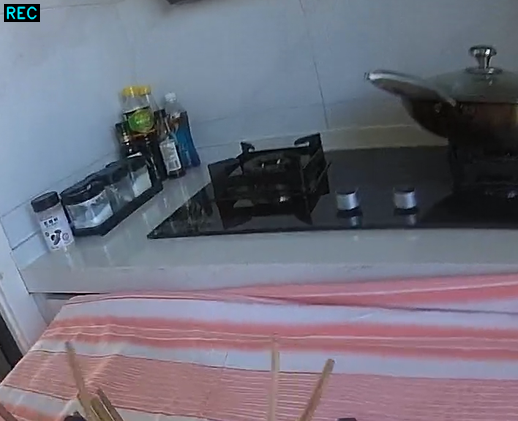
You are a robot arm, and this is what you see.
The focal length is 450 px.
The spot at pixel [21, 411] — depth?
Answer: 0.462 metres
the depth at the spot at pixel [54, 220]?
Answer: 0.778 metres
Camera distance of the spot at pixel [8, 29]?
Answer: 0.773 metres
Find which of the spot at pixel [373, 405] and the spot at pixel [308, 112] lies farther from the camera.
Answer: The spot at pixel [308, 112]
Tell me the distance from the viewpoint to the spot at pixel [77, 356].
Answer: 0.555 metres
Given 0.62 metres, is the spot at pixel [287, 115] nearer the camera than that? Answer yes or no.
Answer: No
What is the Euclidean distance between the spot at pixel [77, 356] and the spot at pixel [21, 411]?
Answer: 0.115 metres
